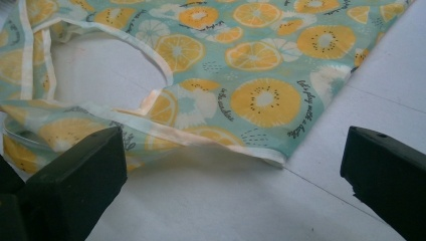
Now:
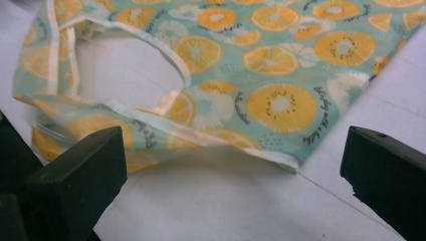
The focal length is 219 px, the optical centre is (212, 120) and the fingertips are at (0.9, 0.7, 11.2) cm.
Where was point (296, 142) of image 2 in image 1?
[281, 136]
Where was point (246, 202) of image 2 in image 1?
[233, 201]
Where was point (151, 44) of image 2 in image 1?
[131, 45]
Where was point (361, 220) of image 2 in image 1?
[348, 211]
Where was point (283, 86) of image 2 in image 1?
[267, 81]
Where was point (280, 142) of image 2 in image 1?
[265, 137]
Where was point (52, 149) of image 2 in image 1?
[26, 157]
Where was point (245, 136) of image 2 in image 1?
[229, 132]
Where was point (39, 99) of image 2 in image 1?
[9, 104]
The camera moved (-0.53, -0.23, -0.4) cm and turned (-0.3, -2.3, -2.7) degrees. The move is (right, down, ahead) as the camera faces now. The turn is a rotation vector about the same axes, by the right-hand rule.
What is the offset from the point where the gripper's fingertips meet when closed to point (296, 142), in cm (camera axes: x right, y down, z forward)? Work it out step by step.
Match in image 1: (281, 136)
Lens distortion: small
With the camera's turn undone = (281, 136) rotated by (0.3, 2.3, 2.7) degrees = (290, 139)
Shift in x = 290 - 296 = -6 px, too small to triangulate
Depth by eye ≈ 14.1 cm
Right of the camera = (x - centre x) * depth / focal length = (296 - 212) * 14.1 / 219 = 5.4 cm
Down from the camera = (y - centre y) * depth / focal length = (142 - 120) * 14.1 / 219 = 1.4 cm
From the fingertips = (right, down, depth) - fingertips = (5.4, 1.4, 14.1) - (0.9, 0.7, 11.2) = (4.5, 0.7, 2.9) cm
Would closing now pinch that exact spot? no
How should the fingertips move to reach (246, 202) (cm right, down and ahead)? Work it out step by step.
Match in image 1: (233, 201)
Lens distortion: small
With the camera's turn undone = (233, 201) rotated by (0.3, 2.3, 2.7) degrees = (238, 201)
Shift in x = 238 - 246 = -8 px, too small to triangulate
Depth by eye ≈ 13.7 cm
Right of the camera = (x - centre x) * depth / focal length = (246 - 212) * 13.7 / 219 = 2.1 cm
Down from the camera = (y - centre y) * depth / focal length = (202 - 120) * 13.7 / 219 = 5.1 cm
From the fingertips = (right, down, depth) - fingertips = (2.1, 5.1, 13.7) - (0.9, 0.7, 11.2) = (1.2, 4.4, 2.5) cm
Would closing now pinch that exact spot? no
